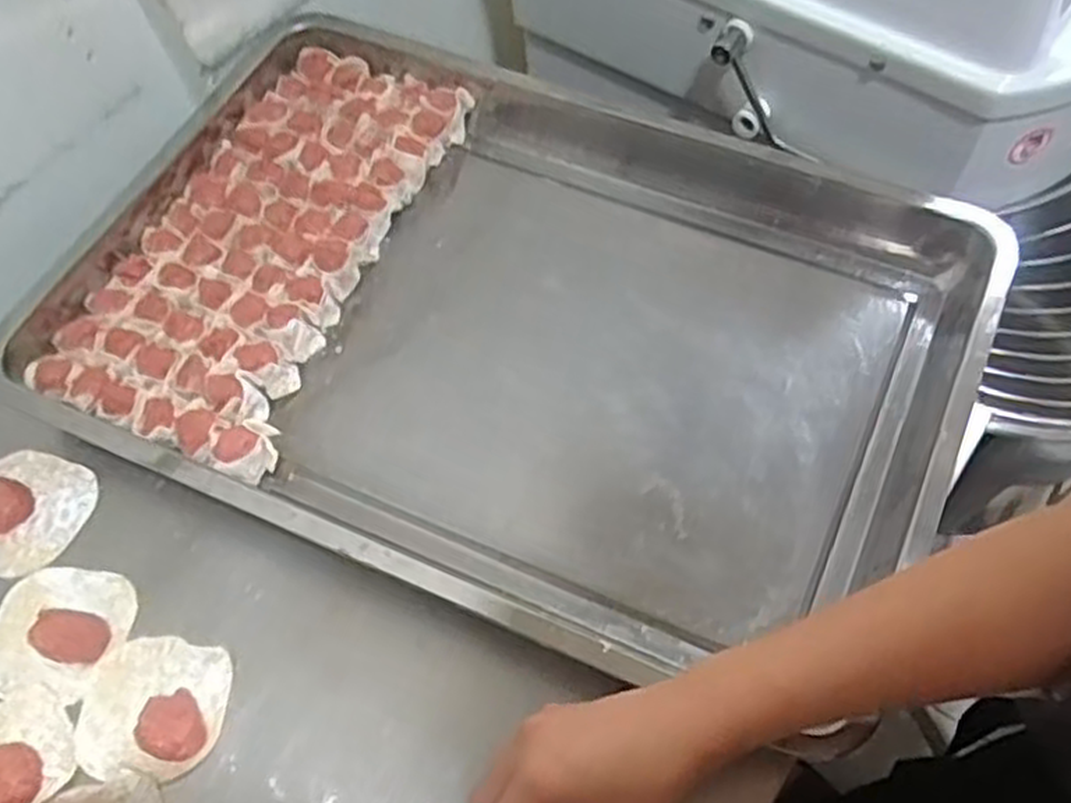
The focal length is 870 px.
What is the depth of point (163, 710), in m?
0.48
